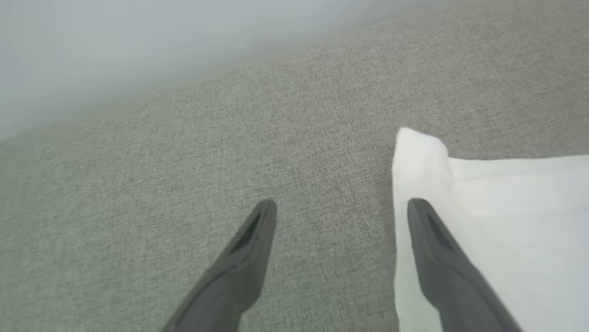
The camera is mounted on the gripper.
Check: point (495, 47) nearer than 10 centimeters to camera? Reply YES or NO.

NO

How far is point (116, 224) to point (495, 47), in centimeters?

20.9 centimeters

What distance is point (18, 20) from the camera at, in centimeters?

29.5 centimeters

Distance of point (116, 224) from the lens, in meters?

0.159 meters

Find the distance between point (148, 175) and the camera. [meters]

0.170 meters

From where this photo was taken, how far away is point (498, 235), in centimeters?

11.4 centimeters

